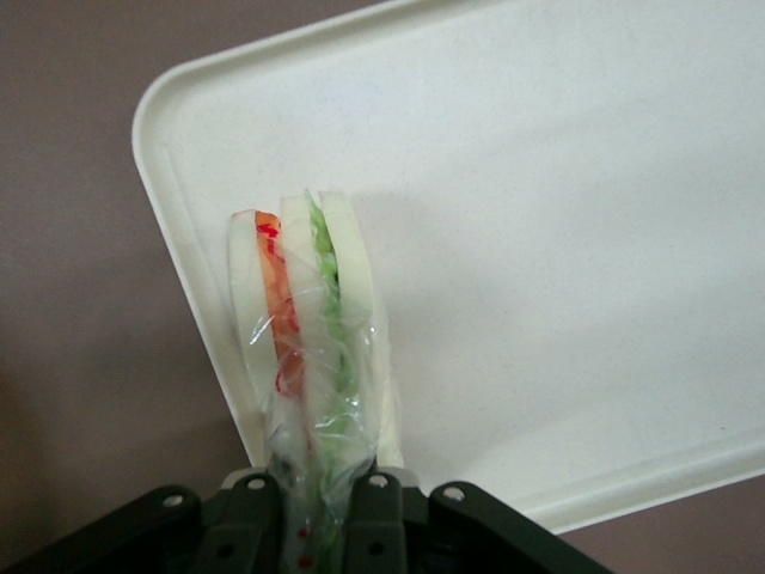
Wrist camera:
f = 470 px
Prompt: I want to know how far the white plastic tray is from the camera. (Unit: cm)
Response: Around 22.1 centimeters.

